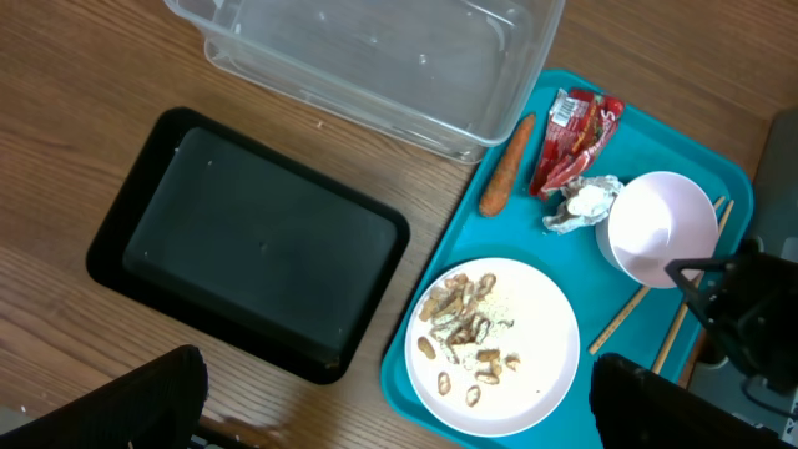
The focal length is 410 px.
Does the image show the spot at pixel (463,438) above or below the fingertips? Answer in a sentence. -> The spot at pixel (463,438) appears below the fingertips in the image.
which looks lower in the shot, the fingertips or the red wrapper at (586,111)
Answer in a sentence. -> The fingertips are lower in the shot.
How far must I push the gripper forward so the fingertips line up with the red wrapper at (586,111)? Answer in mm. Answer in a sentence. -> I'd say 377mm.
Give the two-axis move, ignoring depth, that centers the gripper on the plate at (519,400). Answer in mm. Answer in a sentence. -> Translate 129mm right and 290mm down.
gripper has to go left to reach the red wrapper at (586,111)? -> no
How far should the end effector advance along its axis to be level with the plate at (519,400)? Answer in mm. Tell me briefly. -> 238mm forward.
